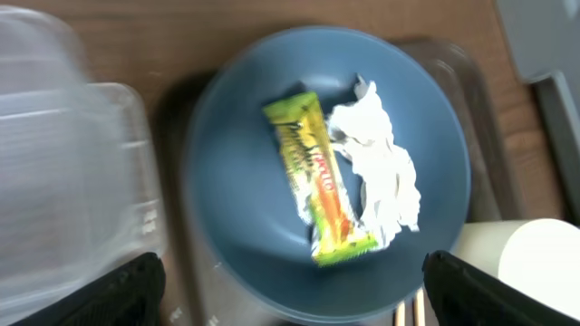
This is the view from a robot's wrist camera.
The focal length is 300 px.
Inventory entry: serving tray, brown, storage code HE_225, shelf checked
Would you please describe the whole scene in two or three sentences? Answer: A round, dark blue plate holds a shiny yellow and red wrapper beside a crumpled piece of white tissue or paper. The plate appears to rest on a dark tray over a brown wooden surface, with a translucent container to the left and a white object at the lower right. Dark gripper parts show at the bottom corners, and much of the picture is blurry.
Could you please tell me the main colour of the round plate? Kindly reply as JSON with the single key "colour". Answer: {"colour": "blue"}
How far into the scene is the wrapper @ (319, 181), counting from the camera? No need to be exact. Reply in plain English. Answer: The depth is 218 millimetres.
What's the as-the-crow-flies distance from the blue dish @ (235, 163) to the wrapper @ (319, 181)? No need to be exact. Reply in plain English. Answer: Best guess: 64 millimetres.
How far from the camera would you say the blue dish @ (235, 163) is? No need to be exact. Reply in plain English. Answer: That's 221 millimetres.
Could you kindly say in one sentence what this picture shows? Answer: The picture shows a close view from above of a blue plate with a colourful wrapper and a crumpled white tissue or paper on it.
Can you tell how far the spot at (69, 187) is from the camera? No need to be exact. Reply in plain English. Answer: Depth: 201 millimetres.
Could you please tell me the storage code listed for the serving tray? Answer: The storage code is HE_225.
